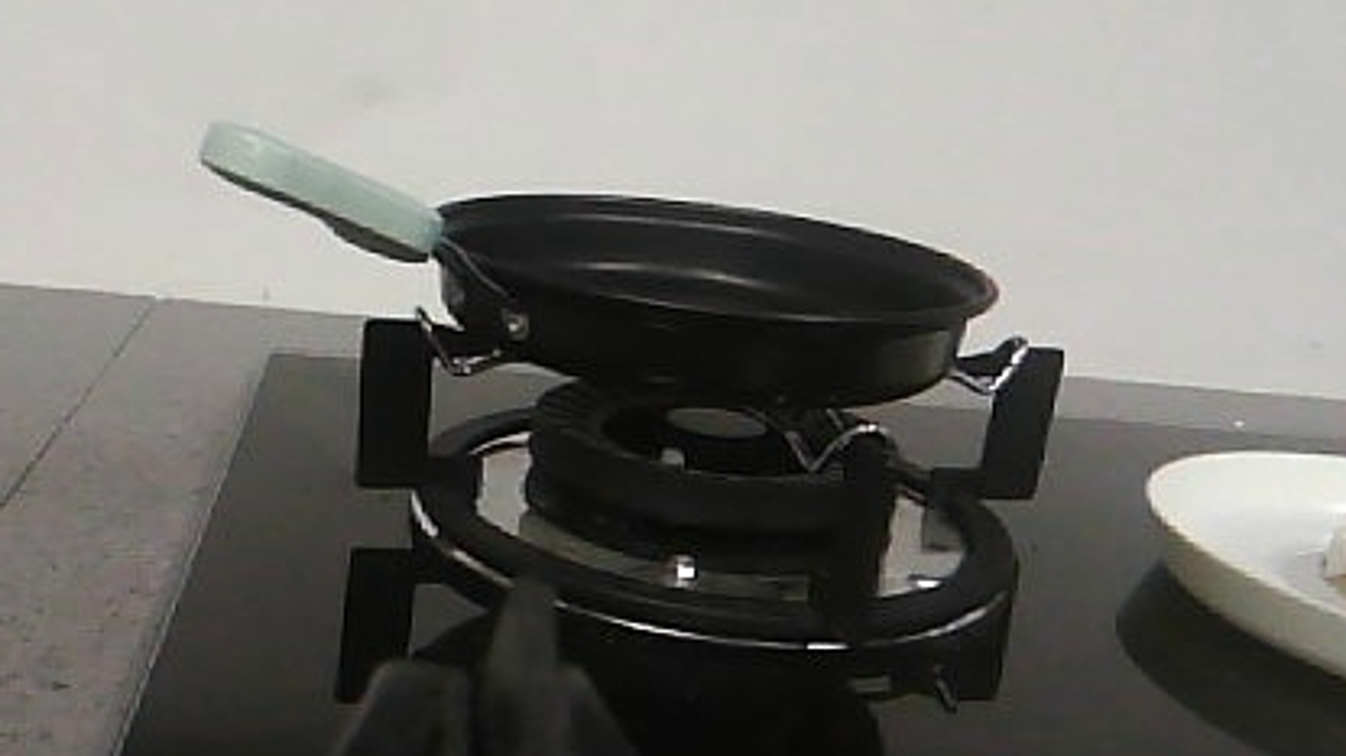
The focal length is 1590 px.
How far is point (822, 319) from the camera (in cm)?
38.1
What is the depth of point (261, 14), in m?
0.699
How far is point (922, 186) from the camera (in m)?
0.732
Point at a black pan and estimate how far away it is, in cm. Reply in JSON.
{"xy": [805, 290], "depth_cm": 51.0}
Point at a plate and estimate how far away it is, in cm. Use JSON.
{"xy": [1253, 517], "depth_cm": 52.2}
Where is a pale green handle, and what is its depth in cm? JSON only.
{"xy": [368, 212], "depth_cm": 36.9}
